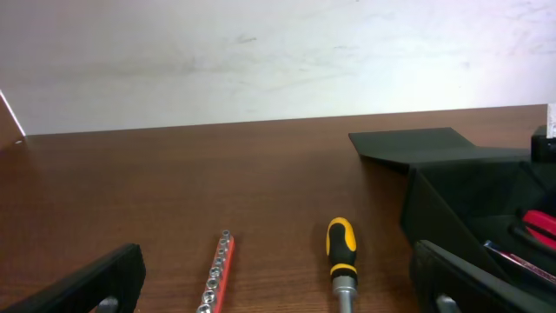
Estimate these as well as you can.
Suppose the picture is mirrored top-to-bottom. Is the screwdriver @ [340, 237] then to the right or left of the socket strip @ [219, 273]?
[A] right
[B] left

A

If the image were rotated 180 degrees, which side of the screwdriver @ [340, 237] would the socket strip @ [219, 273] be on, left or right?
[A] left
[B] right

B

